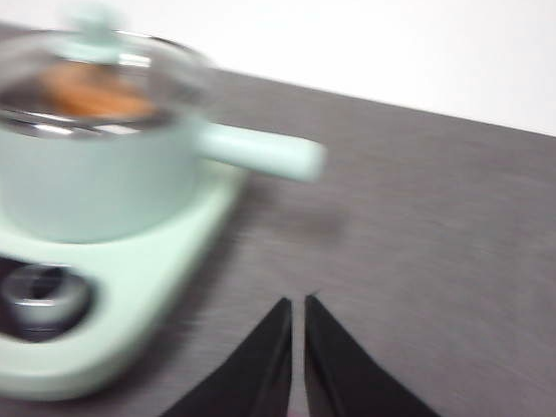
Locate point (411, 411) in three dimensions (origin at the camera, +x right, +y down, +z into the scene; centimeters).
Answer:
(2.1, 3.2, 7.1)

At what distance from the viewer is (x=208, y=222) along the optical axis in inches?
13.76

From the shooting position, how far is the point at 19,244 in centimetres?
30.0

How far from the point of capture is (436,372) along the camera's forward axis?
12.64 inches

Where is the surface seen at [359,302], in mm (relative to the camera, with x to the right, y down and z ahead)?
(67, 77, 367)

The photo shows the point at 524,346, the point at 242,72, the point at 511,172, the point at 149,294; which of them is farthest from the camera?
the point at 242,72

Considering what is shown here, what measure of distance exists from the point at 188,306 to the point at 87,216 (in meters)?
0.101

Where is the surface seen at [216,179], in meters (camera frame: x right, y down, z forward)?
(-0.052, -0.024, 0.384)

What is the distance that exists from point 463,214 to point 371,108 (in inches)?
10.38

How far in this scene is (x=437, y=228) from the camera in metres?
0.461

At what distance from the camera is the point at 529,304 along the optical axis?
38.6 centimetres

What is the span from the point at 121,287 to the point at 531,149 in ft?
1.955

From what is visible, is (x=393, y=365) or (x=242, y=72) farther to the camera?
(x=242, y=72)

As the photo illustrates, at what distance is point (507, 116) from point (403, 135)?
0.184 meters

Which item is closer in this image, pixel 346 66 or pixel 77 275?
pixel 77 275

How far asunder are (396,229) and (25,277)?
0.325 m

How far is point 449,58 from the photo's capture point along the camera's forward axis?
2.142 ft

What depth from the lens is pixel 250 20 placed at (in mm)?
694

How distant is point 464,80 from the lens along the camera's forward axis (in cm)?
66.4

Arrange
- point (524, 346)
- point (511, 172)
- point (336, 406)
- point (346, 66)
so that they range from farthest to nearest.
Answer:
point (346, 66)
point (511, 172)
point (524, 346)
point (336, 406)

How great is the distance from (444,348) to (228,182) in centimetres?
21.6

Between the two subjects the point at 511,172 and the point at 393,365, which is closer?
the point at 393,365

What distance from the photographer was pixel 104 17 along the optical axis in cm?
29.3
